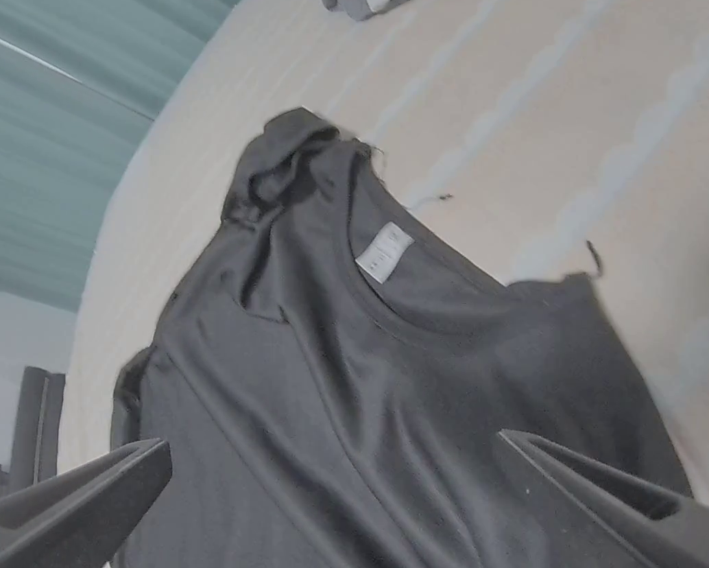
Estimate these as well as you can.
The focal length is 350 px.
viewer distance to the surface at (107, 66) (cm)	110.3
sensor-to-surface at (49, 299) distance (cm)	192.7
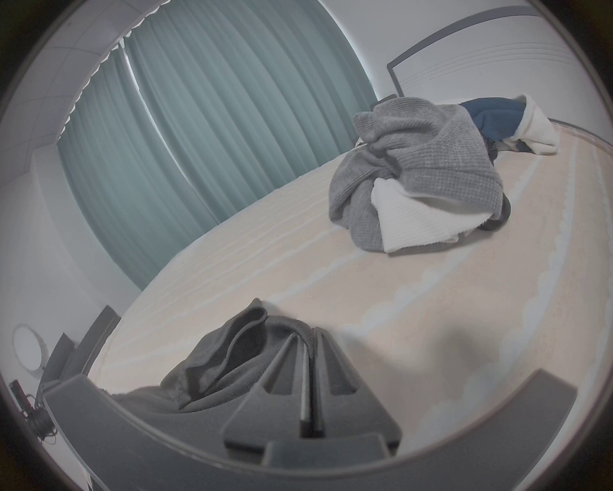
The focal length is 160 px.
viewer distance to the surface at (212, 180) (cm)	117.8
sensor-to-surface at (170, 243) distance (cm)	137.5
